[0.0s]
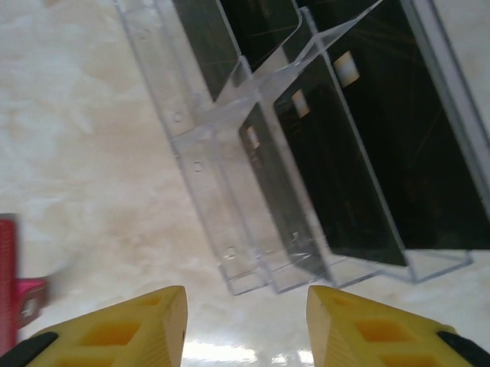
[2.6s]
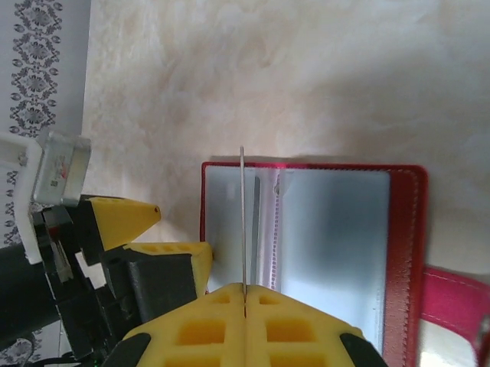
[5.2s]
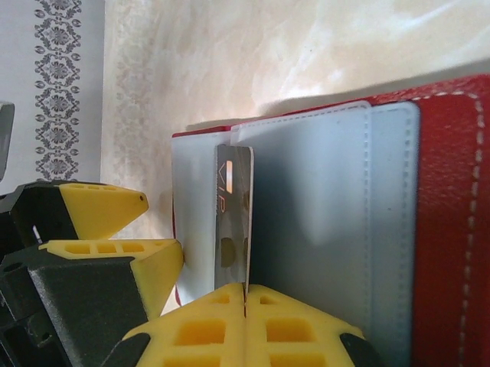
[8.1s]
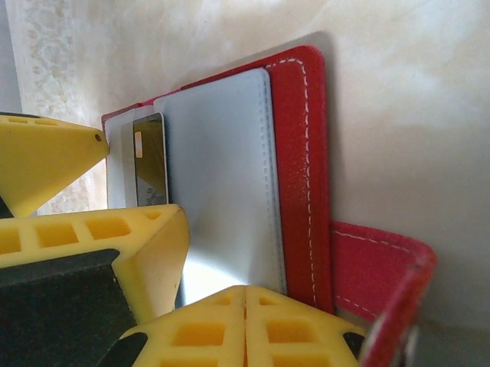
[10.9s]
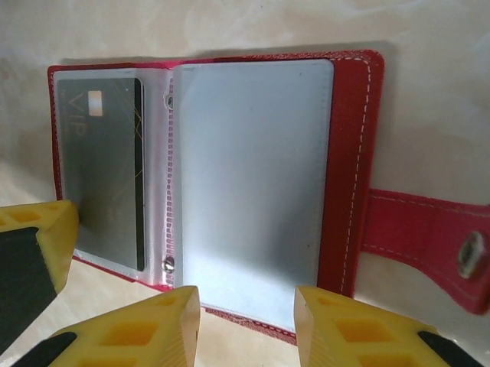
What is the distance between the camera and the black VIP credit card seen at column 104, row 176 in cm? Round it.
14

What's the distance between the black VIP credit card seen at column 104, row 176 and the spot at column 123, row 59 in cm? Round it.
5

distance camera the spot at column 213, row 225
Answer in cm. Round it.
12

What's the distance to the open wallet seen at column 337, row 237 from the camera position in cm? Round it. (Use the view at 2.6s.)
15

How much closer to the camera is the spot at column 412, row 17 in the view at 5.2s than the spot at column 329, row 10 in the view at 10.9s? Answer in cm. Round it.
3

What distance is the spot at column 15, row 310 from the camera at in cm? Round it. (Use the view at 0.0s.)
20

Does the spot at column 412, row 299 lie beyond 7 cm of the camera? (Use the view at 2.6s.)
Yes.

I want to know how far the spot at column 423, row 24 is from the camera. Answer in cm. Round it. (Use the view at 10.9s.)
8

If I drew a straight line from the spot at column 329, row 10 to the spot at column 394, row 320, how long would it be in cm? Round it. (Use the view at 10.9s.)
9

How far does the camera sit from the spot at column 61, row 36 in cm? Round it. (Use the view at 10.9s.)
16

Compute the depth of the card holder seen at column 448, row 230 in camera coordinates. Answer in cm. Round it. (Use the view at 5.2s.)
5

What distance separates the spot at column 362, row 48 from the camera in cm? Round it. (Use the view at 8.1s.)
6

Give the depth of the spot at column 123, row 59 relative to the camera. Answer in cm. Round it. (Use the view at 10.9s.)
14

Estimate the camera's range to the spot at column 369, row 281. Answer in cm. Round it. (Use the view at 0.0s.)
21

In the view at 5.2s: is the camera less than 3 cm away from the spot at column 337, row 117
No.

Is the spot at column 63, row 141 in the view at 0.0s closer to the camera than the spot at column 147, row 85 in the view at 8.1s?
No.

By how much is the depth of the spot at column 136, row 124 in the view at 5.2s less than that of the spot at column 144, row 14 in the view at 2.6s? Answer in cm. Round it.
5

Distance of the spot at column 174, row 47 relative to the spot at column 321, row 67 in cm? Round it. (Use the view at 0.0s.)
13

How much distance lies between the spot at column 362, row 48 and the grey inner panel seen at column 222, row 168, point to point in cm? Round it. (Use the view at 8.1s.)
5

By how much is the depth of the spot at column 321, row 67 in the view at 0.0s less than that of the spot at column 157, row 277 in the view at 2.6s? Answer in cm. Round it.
5

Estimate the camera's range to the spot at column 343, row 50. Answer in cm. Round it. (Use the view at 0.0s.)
12

